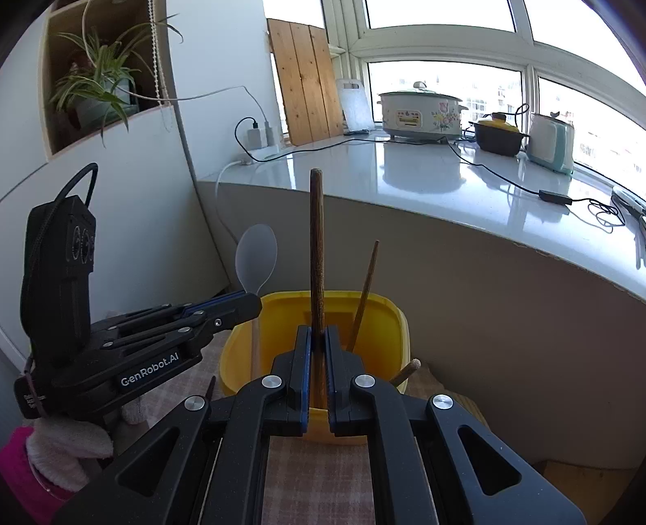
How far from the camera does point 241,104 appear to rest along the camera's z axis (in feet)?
1.67

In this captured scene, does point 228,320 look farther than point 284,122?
No

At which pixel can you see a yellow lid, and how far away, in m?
[497,124], 0.480 m

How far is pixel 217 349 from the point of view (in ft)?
1.11

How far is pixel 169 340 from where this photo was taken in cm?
10.1

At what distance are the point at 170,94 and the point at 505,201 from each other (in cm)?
63.2

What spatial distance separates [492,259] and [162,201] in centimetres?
58.4

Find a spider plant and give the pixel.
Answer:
(96, 84)

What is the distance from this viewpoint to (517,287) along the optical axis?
194 mm

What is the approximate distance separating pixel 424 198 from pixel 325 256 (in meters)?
0.16

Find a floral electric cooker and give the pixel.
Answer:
(420, 113)

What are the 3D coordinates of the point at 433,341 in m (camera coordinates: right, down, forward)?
(0.146, 0.103, 0.296)

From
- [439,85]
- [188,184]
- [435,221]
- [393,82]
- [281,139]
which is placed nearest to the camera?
[435,221]

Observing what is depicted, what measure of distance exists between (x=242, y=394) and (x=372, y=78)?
1108 mm

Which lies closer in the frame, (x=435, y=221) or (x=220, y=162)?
(x=435, y=221)

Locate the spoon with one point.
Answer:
(256, 258)

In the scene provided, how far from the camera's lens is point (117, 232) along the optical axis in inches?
15.12

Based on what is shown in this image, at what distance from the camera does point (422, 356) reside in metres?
0.32

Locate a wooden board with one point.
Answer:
[304, 78]

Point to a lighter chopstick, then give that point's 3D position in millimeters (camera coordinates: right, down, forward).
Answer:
(364,298), at (35, 30, 206)

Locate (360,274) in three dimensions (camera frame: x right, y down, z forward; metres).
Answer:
(0.050, 0.016, 0.326)

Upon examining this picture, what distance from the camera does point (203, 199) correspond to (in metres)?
0.51

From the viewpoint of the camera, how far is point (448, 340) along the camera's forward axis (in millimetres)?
280
